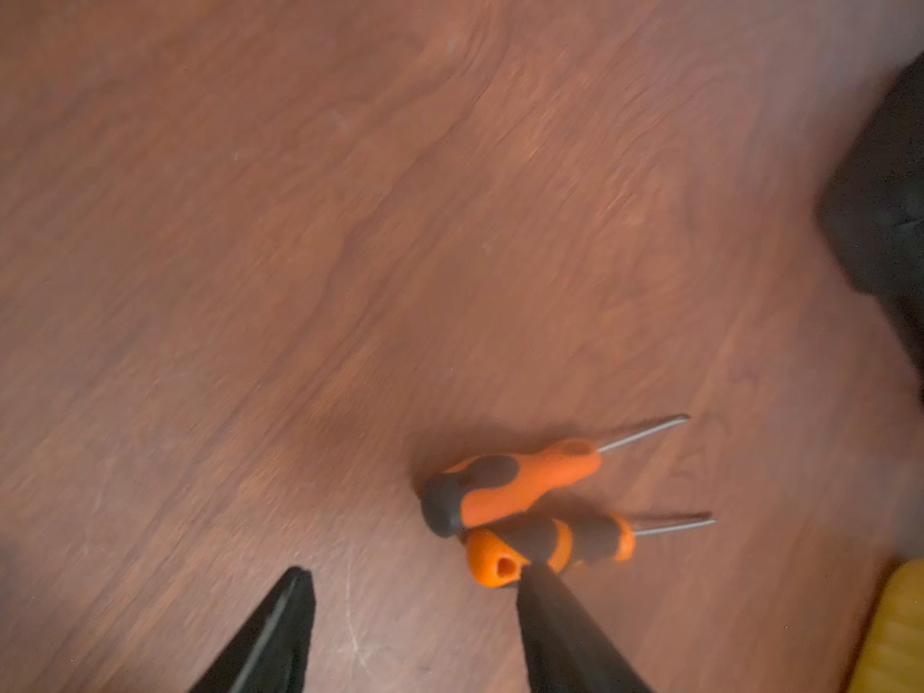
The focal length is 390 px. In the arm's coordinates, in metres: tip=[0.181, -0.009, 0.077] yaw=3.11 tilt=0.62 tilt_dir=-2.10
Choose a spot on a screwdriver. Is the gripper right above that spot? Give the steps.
Screwdriver: pixel (492, 487)
Where the gripper would land: (368, 499)
Error right in the image ≈ 0.042 m
Error up in the image ≈ 0.007 m
Image right, in the arm's axes = (cos(yaw), sin(yaw)) = (cos(3.11), sin(3.11)) = (-1.000, 0.032)
Image up, in the arm's axes = (-sin(yaw), cos(yaw)) = (-0.032, -1.000)
Move = error right × image right + error up × image up = 0.042 × (-1.000, 0.032) + 0.007 × (-0.032, -1.000) = (-0.042, -0.006) m
New position = tip + move = (0.181, -0.009) + (-0.042, -0.006) = (0.139, -0.015) m
Length of the move = √((-0.042)² + (-0.006)²) = 0.042 m
Lined up (within 0.02 m)? 0.042 ≥ 0.02, so no
